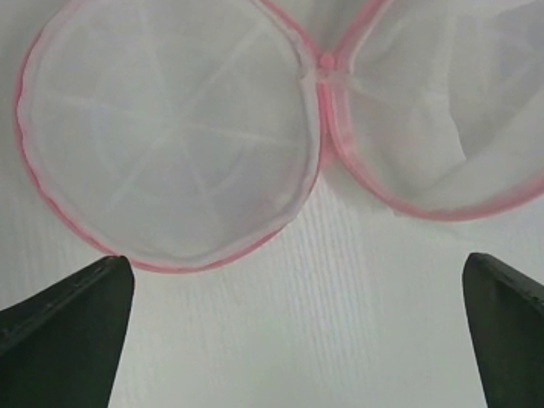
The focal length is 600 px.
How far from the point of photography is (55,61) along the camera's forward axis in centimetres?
30.1

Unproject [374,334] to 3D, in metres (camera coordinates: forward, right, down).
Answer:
(0.373, 0.064, 0.082)

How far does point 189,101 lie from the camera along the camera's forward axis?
32.4 centimetres

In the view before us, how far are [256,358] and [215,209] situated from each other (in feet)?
0.299

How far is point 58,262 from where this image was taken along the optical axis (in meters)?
0.308

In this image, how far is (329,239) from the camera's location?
35.8 centimetres

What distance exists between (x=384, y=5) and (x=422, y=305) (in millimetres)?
188

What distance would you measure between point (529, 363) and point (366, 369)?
278 mm

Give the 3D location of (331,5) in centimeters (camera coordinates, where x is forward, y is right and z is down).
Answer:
(34.8, 3.5, -11.7)

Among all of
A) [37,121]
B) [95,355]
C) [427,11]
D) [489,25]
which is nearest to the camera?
[95,355]

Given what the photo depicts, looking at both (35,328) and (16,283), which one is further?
(16,283)

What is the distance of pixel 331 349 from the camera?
364mm

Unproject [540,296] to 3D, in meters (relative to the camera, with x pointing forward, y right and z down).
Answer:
(0.109, 0.050, 0.017)

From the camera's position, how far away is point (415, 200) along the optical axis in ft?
1.136

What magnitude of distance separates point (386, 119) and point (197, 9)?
0.123 metres

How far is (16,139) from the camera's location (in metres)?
0.297

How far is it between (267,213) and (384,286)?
0.092 m

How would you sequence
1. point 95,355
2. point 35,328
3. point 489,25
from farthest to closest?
1. point 489,25
2. point 95,355
3. point 35,328

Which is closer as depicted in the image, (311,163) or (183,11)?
(183,11)

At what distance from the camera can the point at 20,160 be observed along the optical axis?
0.299 m

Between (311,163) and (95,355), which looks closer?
(95,355)

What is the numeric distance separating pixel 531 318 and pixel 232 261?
244 millimetres

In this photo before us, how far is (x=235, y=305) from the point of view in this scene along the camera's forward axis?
1.119ft
